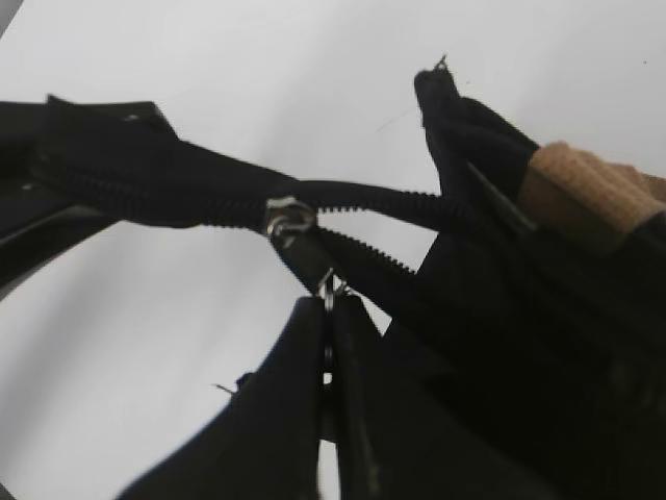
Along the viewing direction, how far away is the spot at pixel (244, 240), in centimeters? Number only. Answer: 33.5
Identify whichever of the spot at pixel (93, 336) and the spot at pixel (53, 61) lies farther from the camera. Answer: spot at pixel (53, 61)
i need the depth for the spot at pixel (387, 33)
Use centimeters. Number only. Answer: 33.1
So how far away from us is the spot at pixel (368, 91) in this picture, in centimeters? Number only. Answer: 32.7
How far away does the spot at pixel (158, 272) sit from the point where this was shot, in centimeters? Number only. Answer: 35.3
